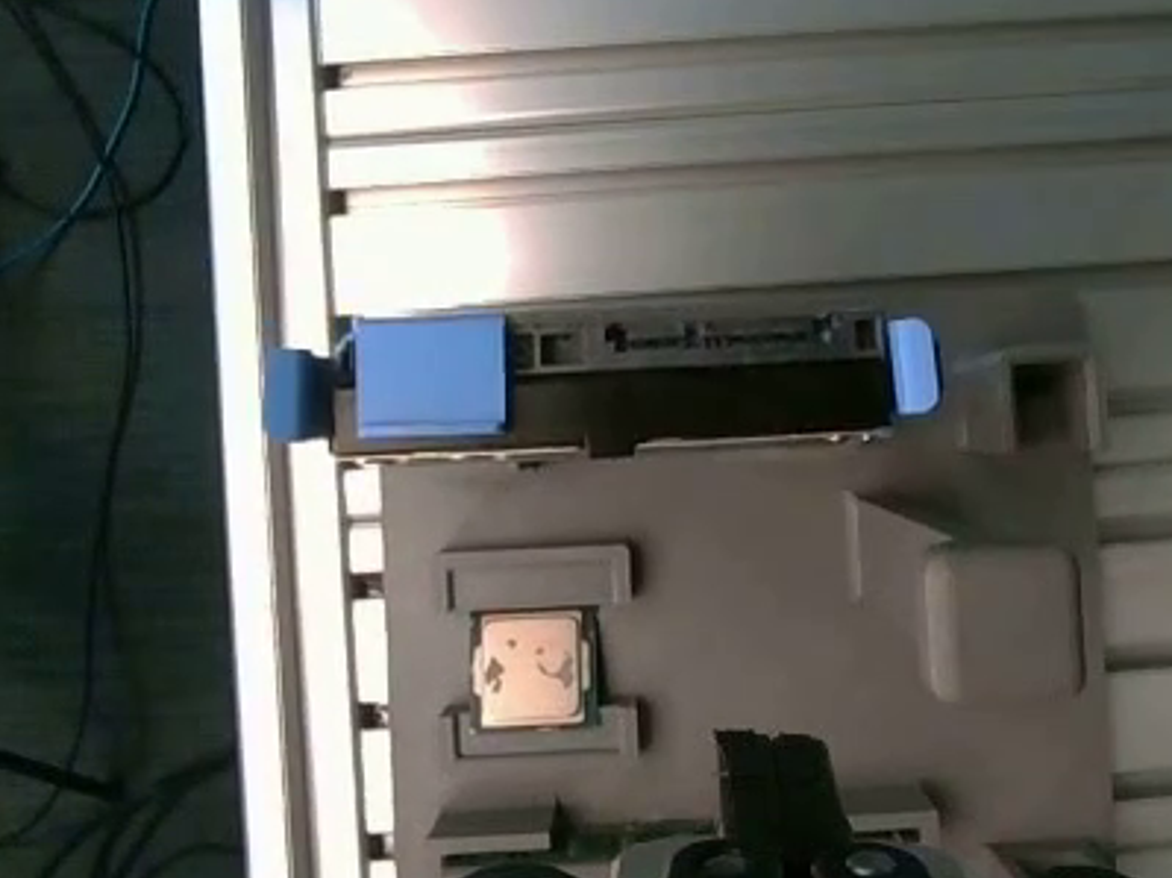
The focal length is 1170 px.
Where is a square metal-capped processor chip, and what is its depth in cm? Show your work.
Location: (527, 650)
Endpoints: (474, 670), (588, 670)
Apparent size = 588 − 474 = 114 px
Physical size ≈ 3.4 cm
Depth = focal length × physical size ÷ apparent size = 1170 × 3.4 ÷ 114 = 34.9 cm
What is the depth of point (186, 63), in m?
1.187
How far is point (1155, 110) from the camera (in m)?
0.369
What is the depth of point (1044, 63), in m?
0.369
